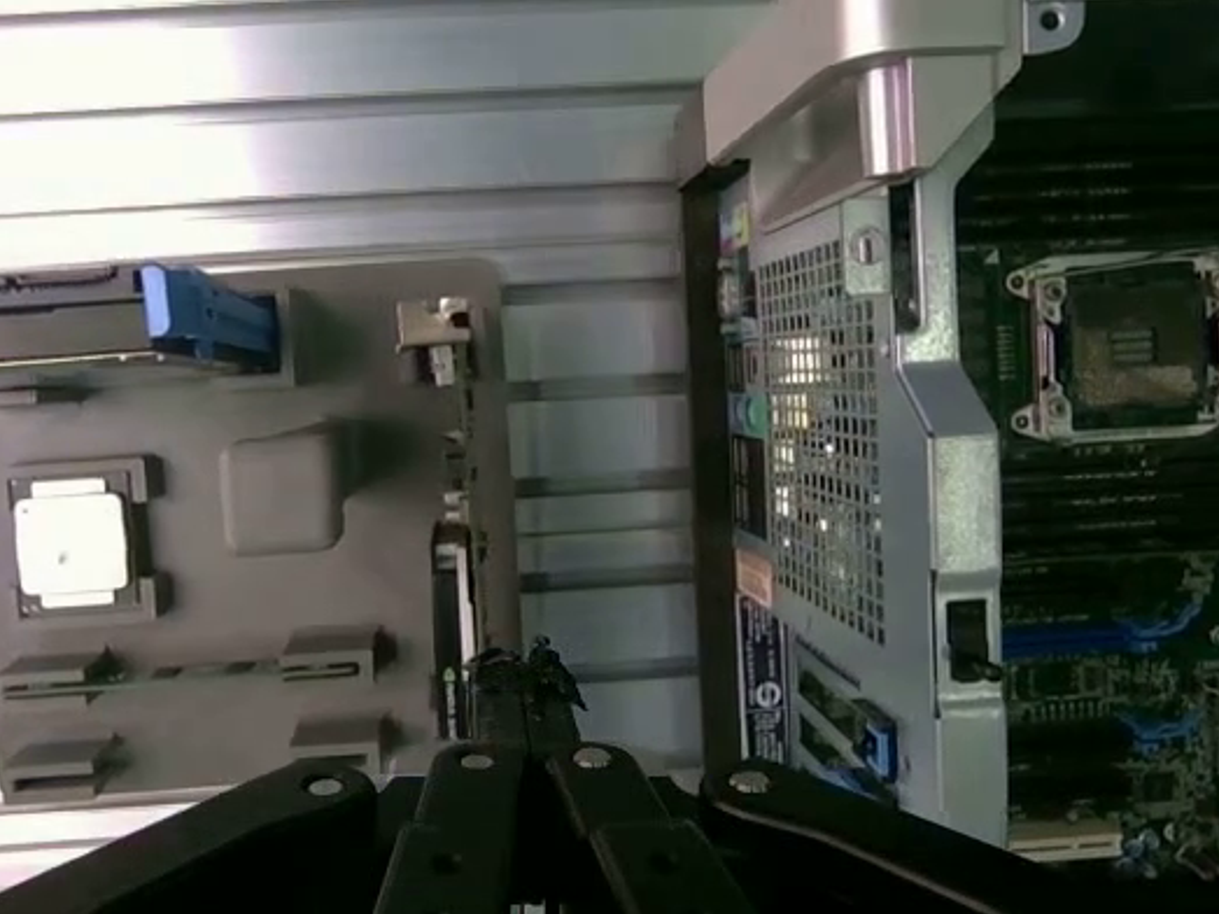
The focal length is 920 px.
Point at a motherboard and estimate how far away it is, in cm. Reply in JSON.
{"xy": [1089, 220], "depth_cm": 36.2}
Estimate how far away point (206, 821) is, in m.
0.093
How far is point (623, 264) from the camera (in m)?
0.378
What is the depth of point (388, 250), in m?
0.375
